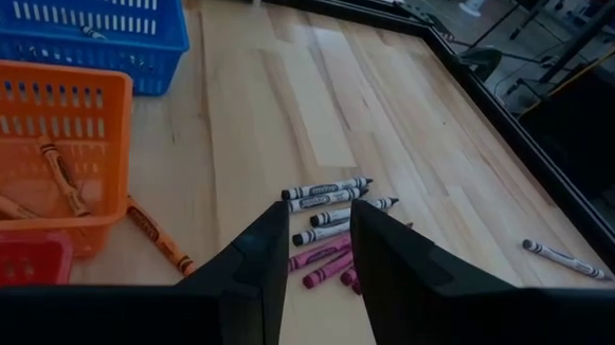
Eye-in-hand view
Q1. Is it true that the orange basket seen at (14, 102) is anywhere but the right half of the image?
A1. yes

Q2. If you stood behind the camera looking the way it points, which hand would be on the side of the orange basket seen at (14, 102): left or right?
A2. left

